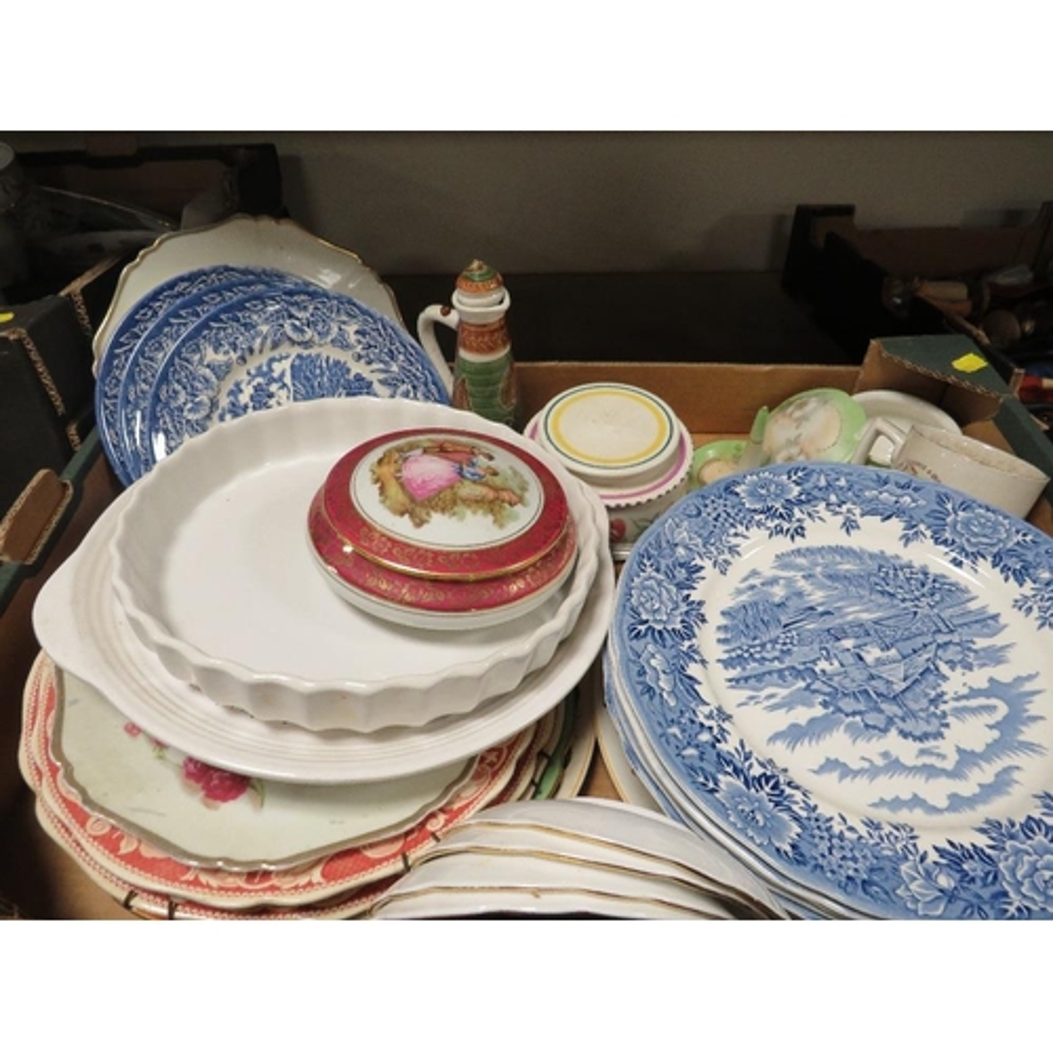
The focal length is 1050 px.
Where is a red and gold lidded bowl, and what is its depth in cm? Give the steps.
Pixel: (443, 527)
Endpoints: (308, 519), (575, 538)
Apparent size = sqrt((575 - 308)^2 + (538 - 519)^2) = 268 px
Actual size ≈ 14.0 cm
Distance = focal length * actual size / apparent size = 1050 * 14.0 / 268 = 54.9 cm
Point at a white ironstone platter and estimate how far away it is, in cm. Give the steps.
Pixel: (279, 744)
Endpoints: (47, 651), (548, 710)
Apparent size = sqrt((548 - 47)^2 + (710 - 651)^2) = 504 px
Actual size ≈ 25.4 cm
Distance = focal length * actual size / apparent size = 1050 * 25.4 / 504 = 52.9 cm
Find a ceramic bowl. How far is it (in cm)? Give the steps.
Pixel: (276, 594)
Endpoints: (116, 527), (554, 645)
Apparent size = sqrt((554 - 116)^2 + (645 - 527)^2) = 454 px
Actual size ≈ 24.2 cm
Distance = focal length * actual size / apparent size = 1050 * 24.2 / 454 = 56.0 cm
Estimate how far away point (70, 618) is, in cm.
53.9
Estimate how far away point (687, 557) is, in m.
0.635
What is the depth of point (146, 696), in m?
0.522
